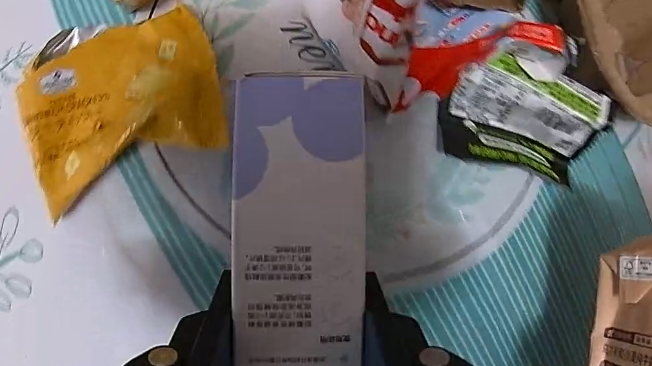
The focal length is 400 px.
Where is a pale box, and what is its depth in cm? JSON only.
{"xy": [299, 221], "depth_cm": 10.8}
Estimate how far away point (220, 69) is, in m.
0.155
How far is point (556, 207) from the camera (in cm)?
16.3
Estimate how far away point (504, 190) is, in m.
0.161
